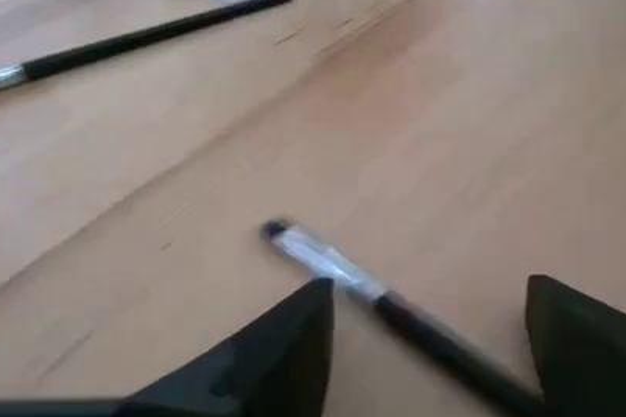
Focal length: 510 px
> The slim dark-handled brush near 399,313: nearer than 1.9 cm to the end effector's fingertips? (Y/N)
Y.
